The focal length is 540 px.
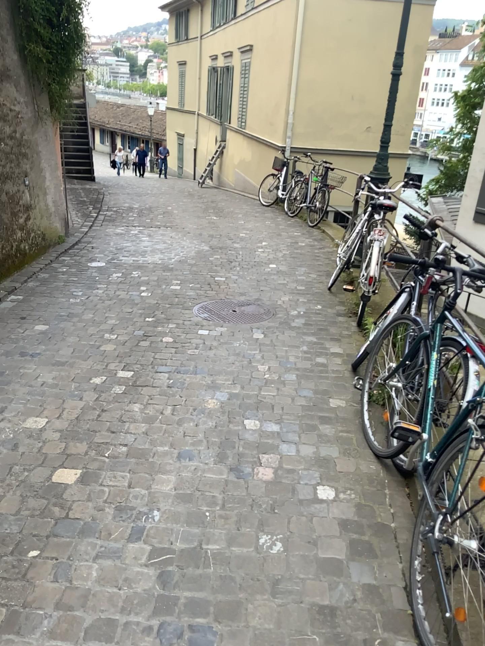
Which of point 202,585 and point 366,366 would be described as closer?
point 202,585

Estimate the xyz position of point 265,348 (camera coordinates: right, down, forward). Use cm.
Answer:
(17, 23, 381)

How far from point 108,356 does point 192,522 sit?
171 centimetres

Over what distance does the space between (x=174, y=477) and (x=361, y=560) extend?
86 centimetres

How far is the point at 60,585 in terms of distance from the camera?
176 centimetres

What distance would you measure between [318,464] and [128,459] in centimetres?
87

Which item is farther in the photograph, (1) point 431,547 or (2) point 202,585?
(2) point 202,585

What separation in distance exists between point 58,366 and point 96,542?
1.63m

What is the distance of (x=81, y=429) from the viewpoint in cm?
268

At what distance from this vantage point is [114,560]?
1.88 m

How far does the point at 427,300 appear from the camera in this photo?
2580 mm

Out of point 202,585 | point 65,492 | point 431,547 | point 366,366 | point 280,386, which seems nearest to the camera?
point 431,547

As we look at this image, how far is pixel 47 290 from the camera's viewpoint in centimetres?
484

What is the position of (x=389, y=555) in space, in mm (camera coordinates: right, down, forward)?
(537, 872, 1950)

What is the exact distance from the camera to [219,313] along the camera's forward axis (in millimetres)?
4531

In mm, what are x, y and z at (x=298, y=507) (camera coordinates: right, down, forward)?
(231, 781, 2184)

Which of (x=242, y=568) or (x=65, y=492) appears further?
(x=65, y=492)

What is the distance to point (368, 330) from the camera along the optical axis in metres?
4.02

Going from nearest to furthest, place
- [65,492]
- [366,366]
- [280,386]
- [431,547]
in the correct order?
[431,547]
[65,492]
[366,366]
[280,386]

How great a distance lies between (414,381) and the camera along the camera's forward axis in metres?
2.55

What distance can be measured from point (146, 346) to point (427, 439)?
86.6 inches

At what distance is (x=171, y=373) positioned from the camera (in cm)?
334

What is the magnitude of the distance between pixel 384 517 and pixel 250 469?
2.01ft
